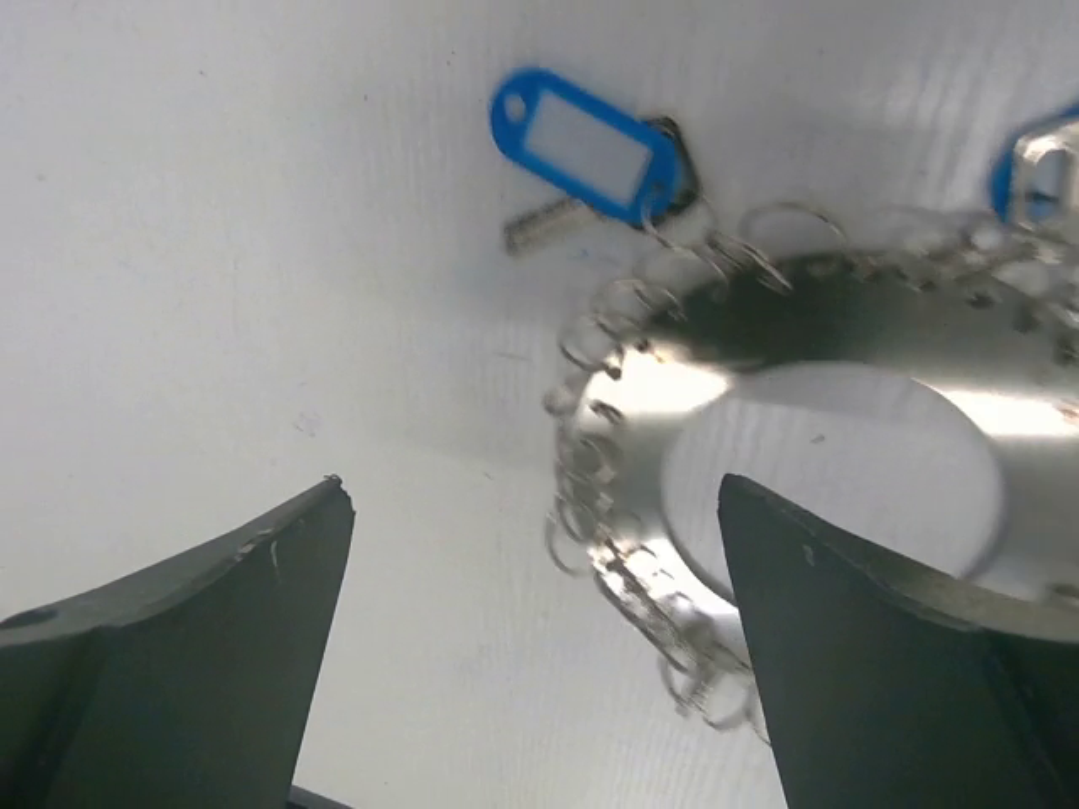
Edge to edge, how wide is the blue tag located at (552, 127)? (in mm) A rough figure will do. Digits only.
22
Figure out the length of the blue tag located at (552, 127). (in mm) A rough figure will do. Digits only.
48
Where along the depth axis is the blue tag located at (552, 127), counting from the camera? (in mm) A rough figure will do. Digits only.
156
Quick one: depth of the small key located at (536, 228)? (in mm) A rough figure will do. Digits only.
169
